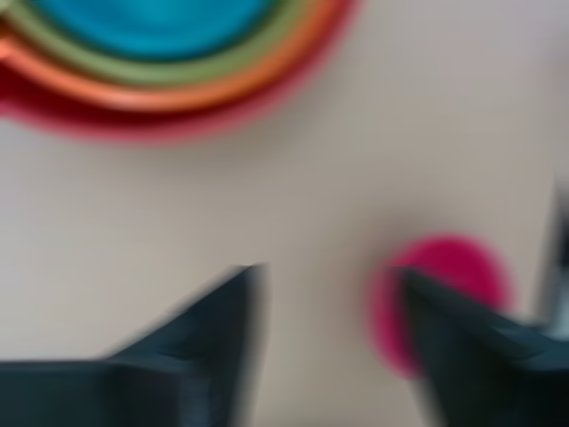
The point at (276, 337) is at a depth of 12.8 inches.
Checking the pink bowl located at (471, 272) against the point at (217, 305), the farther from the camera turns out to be the pink bowl located at (471, 272).
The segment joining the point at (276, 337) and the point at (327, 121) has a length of 7.4 inches.
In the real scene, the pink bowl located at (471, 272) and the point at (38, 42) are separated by 13.0 inches, point to point.
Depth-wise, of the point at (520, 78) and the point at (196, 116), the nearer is the point at (196, 116).
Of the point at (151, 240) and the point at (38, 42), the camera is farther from the point at (151, 240).
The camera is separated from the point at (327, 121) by 13.0 inches.
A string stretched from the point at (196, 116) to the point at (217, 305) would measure 5.7 inches.
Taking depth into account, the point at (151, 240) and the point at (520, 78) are 14.9 inches apart.
